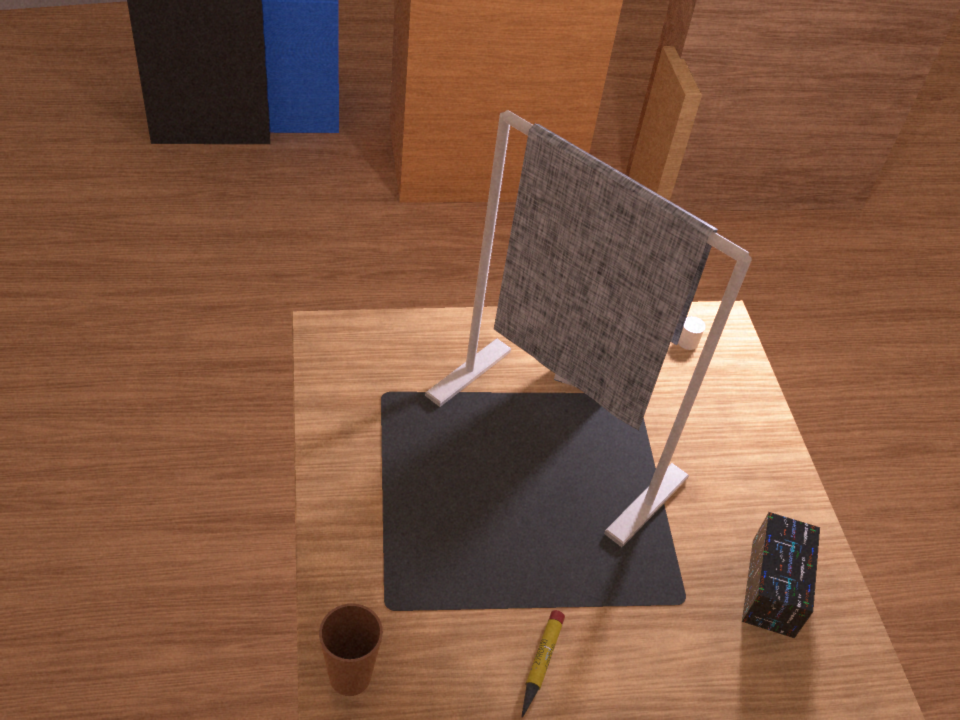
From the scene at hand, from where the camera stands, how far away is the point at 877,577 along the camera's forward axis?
2.399 m

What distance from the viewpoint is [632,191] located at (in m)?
1.098

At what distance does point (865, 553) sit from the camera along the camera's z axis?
244.2 cm

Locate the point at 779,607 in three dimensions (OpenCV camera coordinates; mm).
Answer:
(369, 305, 1240)

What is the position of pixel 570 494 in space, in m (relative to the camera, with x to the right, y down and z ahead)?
(0.125, 0.186, 1.391)

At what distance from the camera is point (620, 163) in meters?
3.415

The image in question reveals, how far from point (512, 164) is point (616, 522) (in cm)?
193.1

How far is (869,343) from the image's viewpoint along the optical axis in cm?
294.2

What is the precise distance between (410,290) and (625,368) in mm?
1703

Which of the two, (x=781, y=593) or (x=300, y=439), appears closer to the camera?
(x=781, y=593)

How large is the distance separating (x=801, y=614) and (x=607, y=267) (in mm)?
490

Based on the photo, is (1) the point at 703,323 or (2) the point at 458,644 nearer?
(2) the point at 458,644

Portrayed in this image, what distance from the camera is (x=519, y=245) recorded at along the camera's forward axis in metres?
1.268

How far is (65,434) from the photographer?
243.7 centimetres

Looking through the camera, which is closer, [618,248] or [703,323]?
[618,248]

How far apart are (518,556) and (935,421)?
73.96 inches

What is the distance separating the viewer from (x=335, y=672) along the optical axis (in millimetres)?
1116

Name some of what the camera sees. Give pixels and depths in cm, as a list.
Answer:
- marker (542, 657): 120.5 cm
- cylinder (691, 333): 157.9 cm
